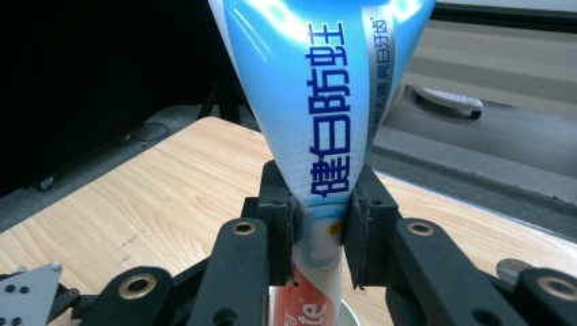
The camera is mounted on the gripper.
Prompt: Quick one: how much further out is the surface at column 455, row 52 than the tube at column 320, row 102? I need it in inches. No need to be exact. Leave out the unit.
Response: 44

Prompt: How far is the surface at column 453, row 188 to the surface at column 391, row 16? I need it in inches. No need to be exact. Leave out the unit.
Response: 55

Prompt: Could you estimate how far the surface at column 55, row 118 is from the camera? I need it in inches. No need to be exact. Leave out the unit.
Response: 45

Prompt: Estimate how far from the lens the surface at column 391, row 16 is. I need it in inches. No need to be exact. Leave out the unit.
Response: 3

